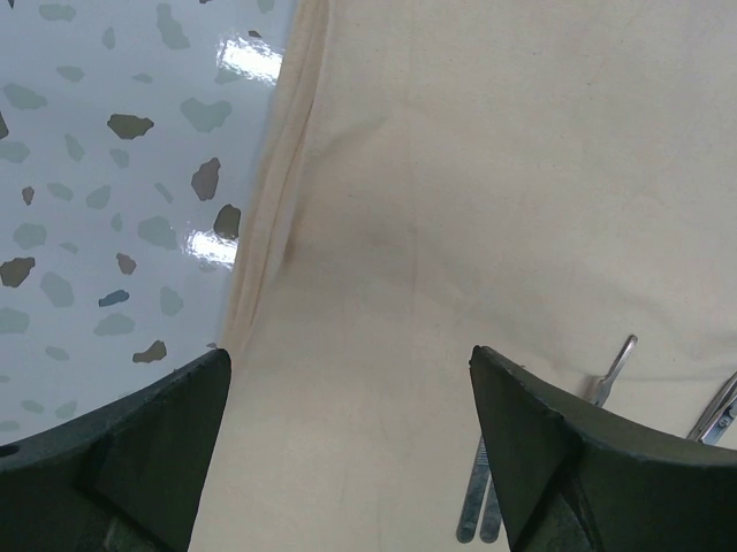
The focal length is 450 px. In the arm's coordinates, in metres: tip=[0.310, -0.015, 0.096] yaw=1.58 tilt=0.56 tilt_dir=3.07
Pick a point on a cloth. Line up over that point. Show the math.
Cloth: pixel (500, 175)
Spot straight below the gripper: (349, 282)
Offset right in the picture: about 0.073 m
Offset up in the picture: about 0.054 m
Picture right, in the arm's axes = (cos(yaw), sin(yaw)) = (cos(1.58), sin(1.58)) = (-0.009, 1.000)
Picture up, in the arm's axes = (-sin(yaw), cos(yaw)) = (-1.000, -0.009)
Move = offset right * picture right + offset up * picture up = 0.073 * (-0.009, 1.000) + 0.054 * (-1.000, -0.009) = (-0.055, 0.073) m
New position = tip + move = (0.310, -0.015) + (-0.055, 0.073) = (0.255, 0.058) m
Length of the move = sqrt((-0.055)^2 + 0.073^2) = 0.091 m
Already lined up (within 0.02 m)? 0.091 >= 0.02, so no
